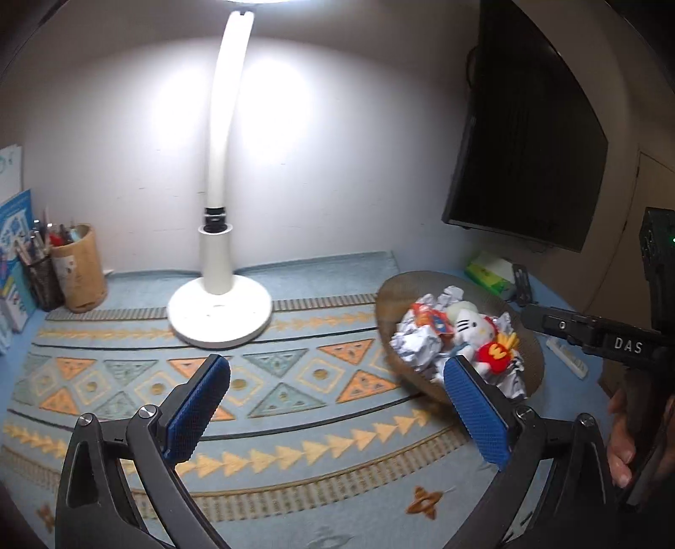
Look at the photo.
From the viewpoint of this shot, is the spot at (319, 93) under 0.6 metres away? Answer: yes
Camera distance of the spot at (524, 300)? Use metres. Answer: roughly 0.431 metres
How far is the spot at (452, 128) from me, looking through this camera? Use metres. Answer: roughly 0.425 metres
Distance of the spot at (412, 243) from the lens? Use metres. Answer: roughly 0.552 metres
